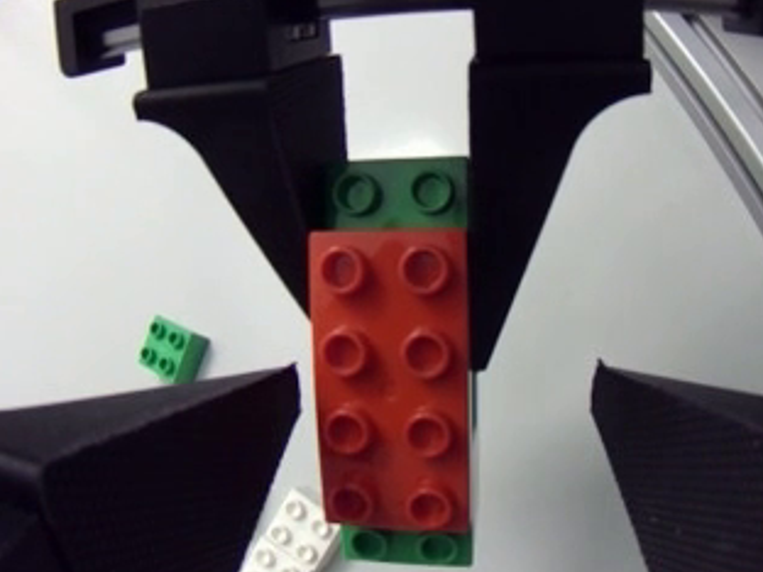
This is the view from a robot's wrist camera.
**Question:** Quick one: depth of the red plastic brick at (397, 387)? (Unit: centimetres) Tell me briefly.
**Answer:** Around 10.3cm.

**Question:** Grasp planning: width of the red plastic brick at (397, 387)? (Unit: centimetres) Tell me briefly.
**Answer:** The red plastic brick at (397, 387): about 3.0cm.

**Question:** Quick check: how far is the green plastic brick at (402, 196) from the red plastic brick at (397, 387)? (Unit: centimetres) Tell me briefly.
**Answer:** Around 3.9cm, point to point.

